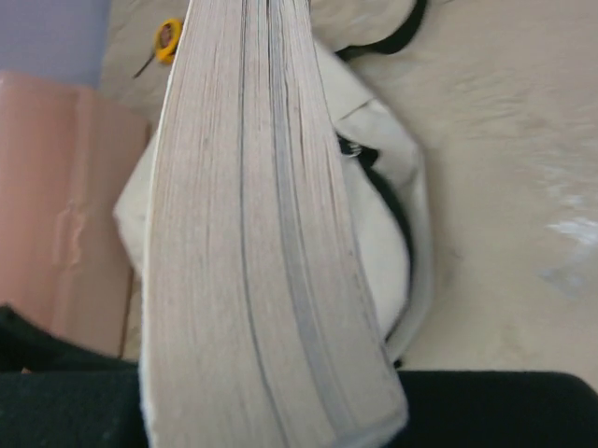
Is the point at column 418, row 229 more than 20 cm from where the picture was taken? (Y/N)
Y

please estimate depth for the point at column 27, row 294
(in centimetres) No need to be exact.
The camera is 49 cm from the point at column 27, row 294.

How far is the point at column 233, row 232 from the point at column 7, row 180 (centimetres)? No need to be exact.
Close to 53 cm.

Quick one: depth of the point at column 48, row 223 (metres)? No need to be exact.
Roughly 0.50 m.

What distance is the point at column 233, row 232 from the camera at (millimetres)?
Depth: 67 mm.

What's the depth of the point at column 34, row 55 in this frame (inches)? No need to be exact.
Depth: 27 in.

